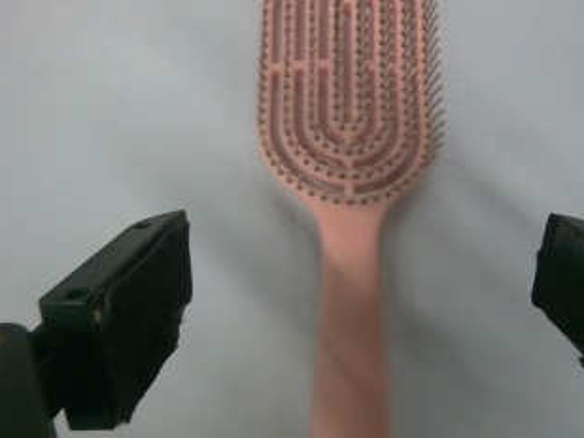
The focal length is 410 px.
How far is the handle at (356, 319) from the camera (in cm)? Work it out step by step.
Actual size ≈ 2.3 cm
Edge pixels: (320, 319), (382, 319)
Apparent size = 382 − 320 = 62 px
Depth = focal length × actual size / apparent size = 410 × 2.3 / 62 = 15.2 cm
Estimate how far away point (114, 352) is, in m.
0.065
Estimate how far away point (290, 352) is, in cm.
16.0
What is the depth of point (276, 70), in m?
0.171
